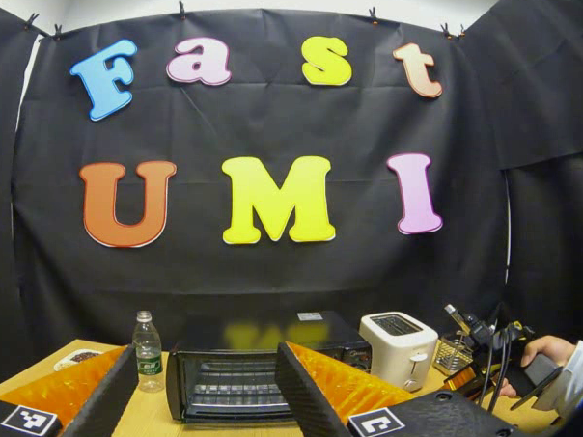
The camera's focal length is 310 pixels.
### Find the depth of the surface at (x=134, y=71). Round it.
The depth is 33 in.

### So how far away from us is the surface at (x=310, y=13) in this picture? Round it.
The surface at (x=310, y=13) sits about 38 in away.

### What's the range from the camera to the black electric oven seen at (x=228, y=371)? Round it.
About 22 in from the camera.

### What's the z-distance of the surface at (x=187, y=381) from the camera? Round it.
About 16 in from the camera.

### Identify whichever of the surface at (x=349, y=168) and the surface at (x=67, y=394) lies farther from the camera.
The surface at (x=349, y=168) lies farther out.

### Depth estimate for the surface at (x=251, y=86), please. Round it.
It's 35 in away.

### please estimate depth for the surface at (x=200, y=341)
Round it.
It's about 17 in away.

